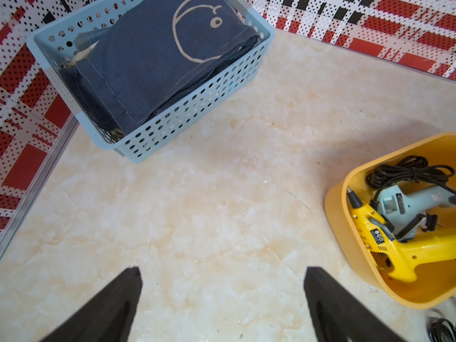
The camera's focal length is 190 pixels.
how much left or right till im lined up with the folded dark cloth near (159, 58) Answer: left by 89 mm
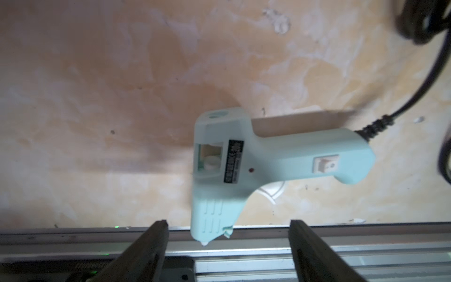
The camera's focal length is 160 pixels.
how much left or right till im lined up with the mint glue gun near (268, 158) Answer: right by 24 mm
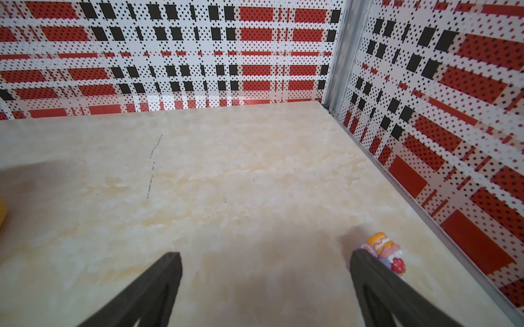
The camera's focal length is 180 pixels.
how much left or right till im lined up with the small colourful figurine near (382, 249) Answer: right by 107 mm
